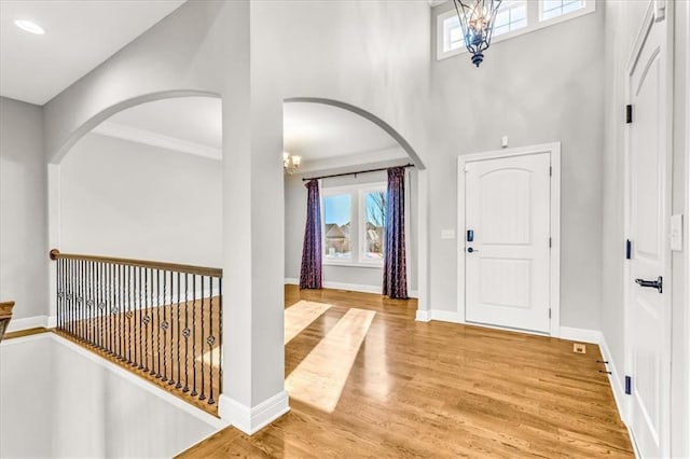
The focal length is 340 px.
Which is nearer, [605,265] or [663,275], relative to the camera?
[663,275]

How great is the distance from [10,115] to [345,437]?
5.26 m

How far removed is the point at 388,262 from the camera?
6109mm

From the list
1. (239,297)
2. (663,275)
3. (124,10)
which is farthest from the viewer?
(124,10)

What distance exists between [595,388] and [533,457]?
1122 mm

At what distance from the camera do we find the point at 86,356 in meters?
3.54

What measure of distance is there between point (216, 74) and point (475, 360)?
3.09m

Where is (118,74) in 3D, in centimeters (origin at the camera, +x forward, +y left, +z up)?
(309, 209, 142)

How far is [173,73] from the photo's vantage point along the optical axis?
2561 mm

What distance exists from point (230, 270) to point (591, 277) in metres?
3.52

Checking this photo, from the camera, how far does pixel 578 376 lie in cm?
264

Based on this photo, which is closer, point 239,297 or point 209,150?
point 239,297

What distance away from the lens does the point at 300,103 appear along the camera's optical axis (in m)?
4.03

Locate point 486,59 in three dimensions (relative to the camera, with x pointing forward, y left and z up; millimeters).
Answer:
(4008, -1691, 2025)

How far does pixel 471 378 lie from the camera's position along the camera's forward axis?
2.64m

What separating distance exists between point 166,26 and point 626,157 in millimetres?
3378

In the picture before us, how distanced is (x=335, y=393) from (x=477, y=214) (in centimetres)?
271

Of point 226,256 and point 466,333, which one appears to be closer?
point 226,256

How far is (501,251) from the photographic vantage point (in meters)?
3.91

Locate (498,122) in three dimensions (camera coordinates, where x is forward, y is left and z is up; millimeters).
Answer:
(3936, -1800, 1257)

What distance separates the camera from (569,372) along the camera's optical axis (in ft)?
8.95

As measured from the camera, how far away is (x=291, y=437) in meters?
1.91

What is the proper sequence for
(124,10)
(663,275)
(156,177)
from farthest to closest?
(156,177), (124,10), (663,275)
